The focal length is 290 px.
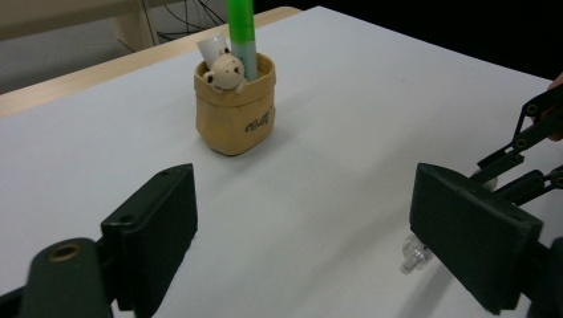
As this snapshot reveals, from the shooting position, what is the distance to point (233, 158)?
0.295m

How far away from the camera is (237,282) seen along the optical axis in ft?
0.678

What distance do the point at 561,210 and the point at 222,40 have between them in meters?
0.349

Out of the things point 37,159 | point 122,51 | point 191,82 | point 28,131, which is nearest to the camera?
point 37,159

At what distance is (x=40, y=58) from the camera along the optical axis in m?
1.758

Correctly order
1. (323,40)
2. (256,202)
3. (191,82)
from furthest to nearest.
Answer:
(323,40) > (191,82) > (256,202)

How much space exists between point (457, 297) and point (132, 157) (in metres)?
0.307

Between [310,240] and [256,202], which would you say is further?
[256,202]

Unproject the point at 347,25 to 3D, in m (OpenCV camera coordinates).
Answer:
(0.128, -0.261, 0.559)

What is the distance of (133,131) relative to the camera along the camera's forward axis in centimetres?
31.7

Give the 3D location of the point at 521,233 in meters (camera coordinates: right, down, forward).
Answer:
(0.052, 0.016, 0.062)

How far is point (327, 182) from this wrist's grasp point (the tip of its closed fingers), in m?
0.168

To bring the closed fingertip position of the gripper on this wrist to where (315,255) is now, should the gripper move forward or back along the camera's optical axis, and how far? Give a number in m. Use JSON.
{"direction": "forward", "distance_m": 0.110}

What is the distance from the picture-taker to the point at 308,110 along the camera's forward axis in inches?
14.09

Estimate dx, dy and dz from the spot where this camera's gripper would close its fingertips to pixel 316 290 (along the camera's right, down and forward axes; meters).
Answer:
(0.016, 0.087, 0.091)

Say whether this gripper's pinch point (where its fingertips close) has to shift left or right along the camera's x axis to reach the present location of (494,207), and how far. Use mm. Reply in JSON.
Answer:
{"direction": "right", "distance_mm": 42}

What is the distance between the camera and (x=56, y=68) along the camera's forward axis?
1.693 m

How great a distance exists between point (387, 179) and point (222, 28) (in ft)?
1.532

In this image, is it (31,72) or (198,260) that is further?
(31,72)

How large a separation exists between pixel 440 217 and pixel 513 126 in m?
0.363

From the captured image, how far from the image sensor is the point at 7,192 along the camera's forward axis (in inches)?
9.92

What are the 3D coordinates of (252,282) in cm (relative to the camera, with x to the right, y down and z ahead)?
(-2.0, 8.9, 20.7)

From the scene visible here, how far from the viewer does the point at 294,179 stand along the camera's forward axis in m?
0.278

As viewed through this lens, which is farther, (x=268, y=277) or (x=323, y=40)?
(x=323, y=40)

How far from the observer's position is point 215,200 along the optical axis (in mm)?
256

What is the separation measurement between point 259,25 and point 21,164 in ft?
1.519

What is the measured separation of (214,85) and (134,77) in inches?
8.81
